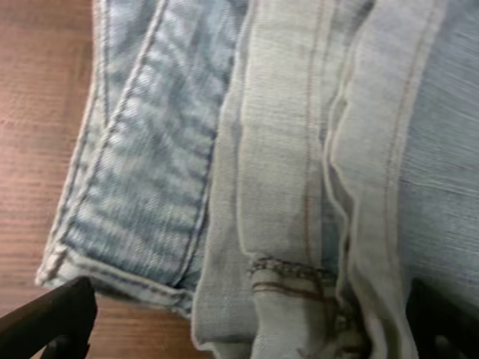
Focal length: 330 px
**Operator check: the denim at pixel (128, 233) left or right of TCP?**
Looks like left.

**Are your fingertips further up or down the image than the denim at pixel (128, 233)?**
The fingertips are further down in the image.

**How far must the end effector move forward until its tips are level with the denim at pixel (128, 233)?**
2.8cm along the approach axis.

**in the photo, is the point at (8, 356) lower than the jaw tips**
Yes.

